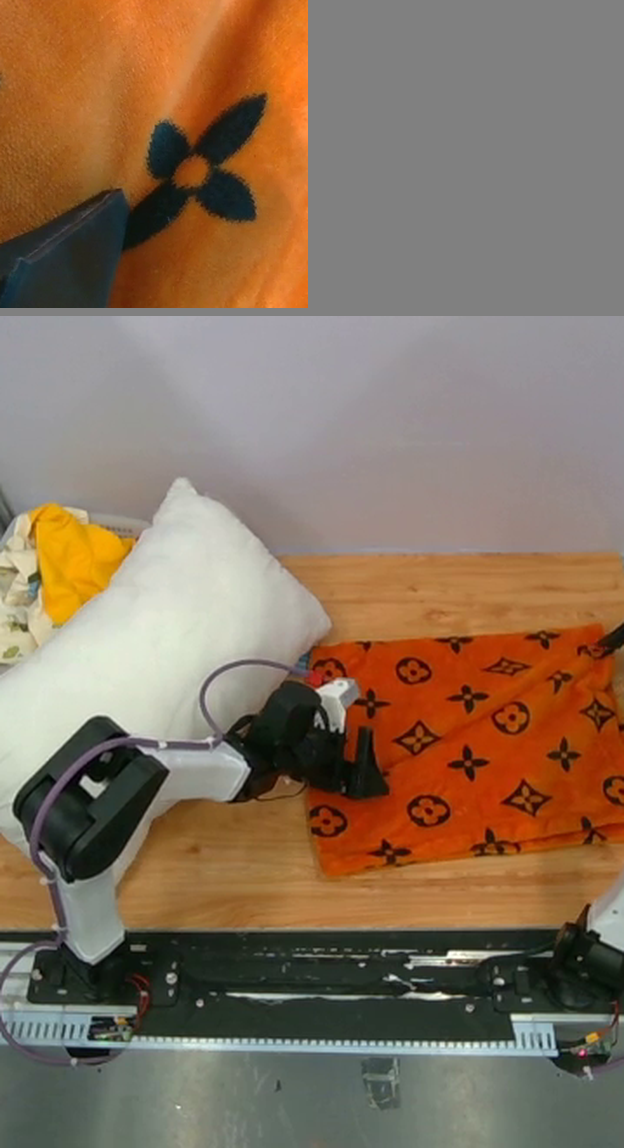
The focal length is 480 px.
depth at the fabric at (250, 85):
14.3 cm.
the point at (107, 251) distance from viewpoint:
13.6 cm.
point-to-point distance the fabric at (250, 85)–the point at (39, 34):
6.3 cm.
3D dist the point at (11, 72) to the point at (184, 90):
4.4 cm.
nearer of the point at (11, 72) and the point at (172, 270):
The point at (11, 72).
